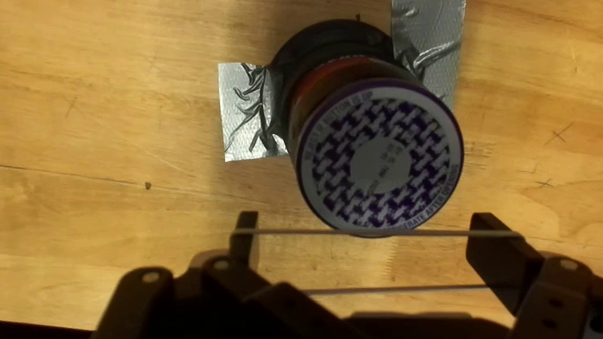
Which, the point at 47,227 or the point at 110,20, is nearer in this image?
the point at 110,20

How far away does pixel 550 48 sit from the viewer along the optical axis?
0.901ft

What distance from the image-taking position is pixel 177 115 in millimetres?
282

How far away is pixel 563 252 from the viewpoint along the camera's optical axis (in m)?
0.338

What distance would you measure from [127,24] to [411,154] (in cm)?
20.9

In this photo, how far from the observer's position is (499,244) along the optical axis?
0.455 ft

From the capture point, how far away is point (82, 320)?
343mm

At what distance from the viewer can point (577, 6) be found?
0.265 metres

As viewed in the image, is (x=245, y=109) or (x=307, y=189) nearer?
(x=307, y=189)

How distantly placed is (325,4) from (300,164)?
0.483 feet

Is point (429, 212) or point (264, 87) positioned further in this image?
point (264, 87)

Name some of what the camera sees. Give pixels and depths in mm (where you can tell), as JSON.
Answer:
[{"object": "lid", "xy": [380, 157], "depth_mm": 157}, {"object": "rubber band", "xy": [289, 232]}]

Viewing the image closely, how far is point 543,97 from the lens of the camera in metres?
0.288

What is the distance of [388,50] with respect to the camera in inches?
10.41

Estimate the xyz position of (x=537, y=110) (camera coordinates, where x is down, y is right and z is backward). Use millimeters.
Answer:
(-43, 171, -291)

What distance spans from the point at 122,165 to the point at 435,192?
0.232 m

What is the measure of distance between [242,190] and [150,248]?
9.3cm

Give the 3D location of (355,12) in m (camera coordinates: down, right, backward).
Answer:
(-0.104, 0.035, -0.262)
